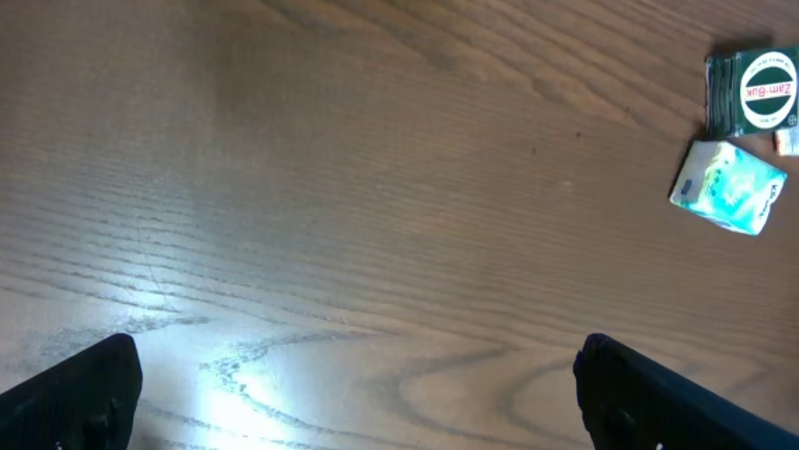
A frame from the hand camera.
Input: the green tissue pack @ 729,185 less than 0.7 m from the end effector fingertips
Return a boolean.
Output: True
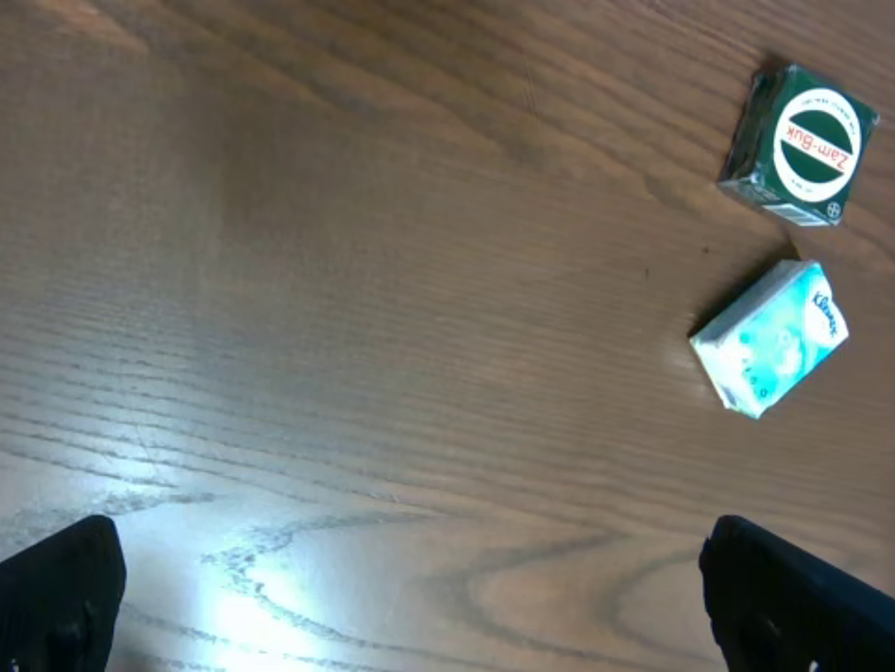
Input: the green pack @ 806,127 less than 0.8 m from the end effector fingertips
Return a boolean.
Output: True
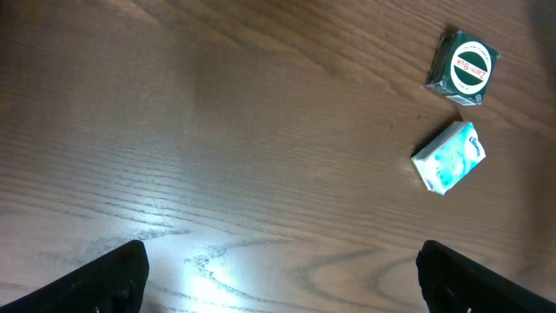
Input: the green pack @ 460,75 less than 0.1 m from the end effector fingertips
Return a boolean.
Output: False
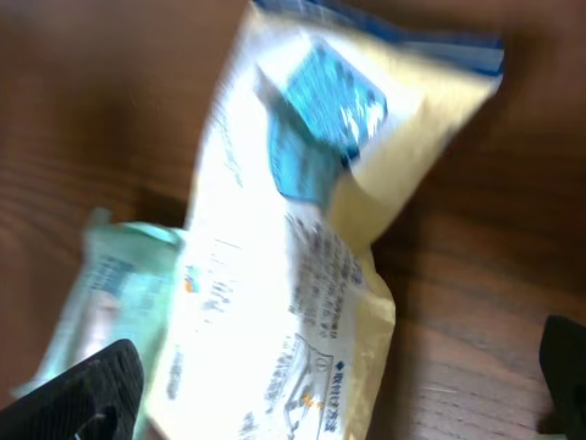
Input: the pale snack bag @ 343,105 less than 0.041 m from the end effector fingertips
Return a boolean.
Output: False
